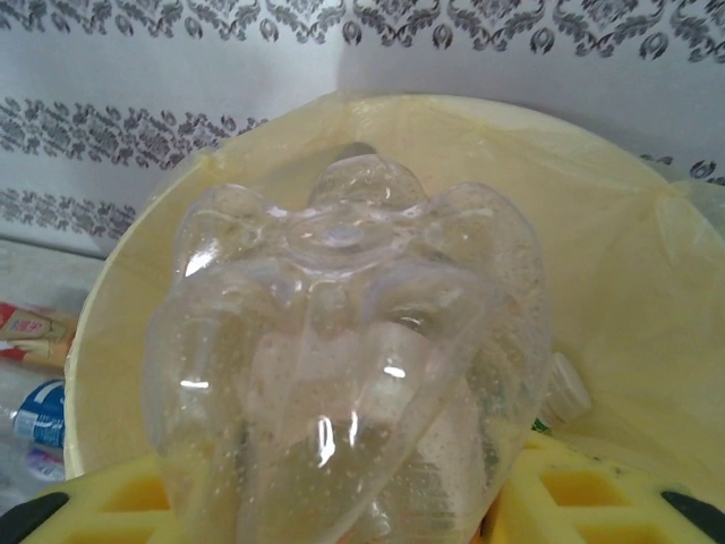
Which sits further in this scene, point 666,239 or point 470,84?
point 470,84

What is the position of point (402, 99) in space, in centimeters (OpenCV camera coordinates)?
(2.3, -10.1, 25.2)

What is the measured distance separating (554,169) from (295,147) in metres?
0.142

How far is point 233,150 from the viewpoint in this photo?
236 mm

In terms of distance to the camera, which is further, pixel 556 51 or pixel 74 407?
pixel 556 51

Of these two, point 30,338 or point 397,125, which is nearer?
point 397,125

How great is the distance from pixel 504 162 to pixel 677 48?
0.380 ft

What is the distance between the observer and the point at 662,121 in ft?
0.915

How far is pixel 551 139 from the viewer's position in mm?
227

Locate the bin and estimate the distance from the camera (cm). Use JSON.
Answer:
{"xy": [619, 283], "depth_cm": 22.3}

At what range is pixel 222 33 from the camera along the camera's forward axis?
31.5 cm

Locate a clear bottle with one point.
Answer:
(341, 340)

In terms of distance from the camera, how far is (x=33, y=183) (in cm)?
53.4

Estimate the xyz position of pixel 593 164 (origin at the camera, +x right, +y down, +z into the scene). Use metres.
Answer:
(0.113, -0.055, 0.218)

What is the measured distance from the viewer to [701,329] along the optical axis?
174mm

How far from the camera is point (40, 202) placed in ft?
1.855

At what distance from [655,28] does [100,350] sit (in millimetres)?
321

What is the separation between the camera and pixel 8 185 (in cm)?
55.4

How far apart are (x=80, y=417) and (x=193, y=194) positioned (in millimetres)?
118
